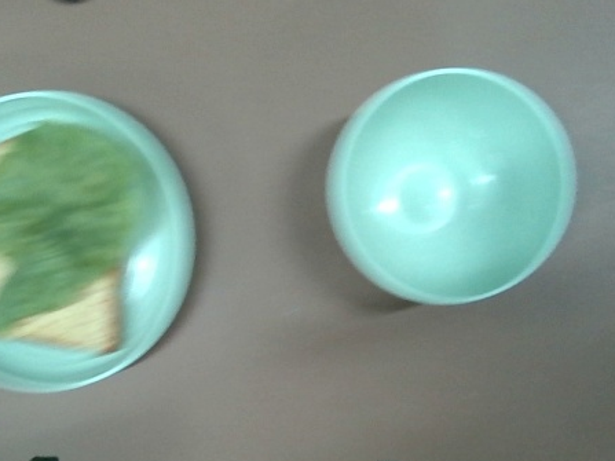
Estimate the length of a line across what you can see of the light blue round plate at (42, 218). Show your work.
True size ≈ 19.8 cm
Edge pixels: (42, 91), (42, 391)
Size in pixels = 391 − 91 = 300 px
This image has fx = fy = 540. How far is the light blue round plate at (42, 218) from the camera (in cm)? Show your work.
Depth = focal length × true size ÷ size in pixels = 540 × 19.8 ÷ 300 = 35.6 cm
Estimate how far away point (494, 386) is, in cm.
36.3
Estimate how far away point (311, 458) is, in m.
0.37
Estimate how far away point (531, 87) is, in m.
0.35
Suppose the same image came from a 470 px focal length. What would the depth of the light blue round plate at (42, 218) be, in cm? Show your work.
Depth = focal length × true size ÷ size in pixels = 470 × 19.8 ÷ 300 = 31.0 cm
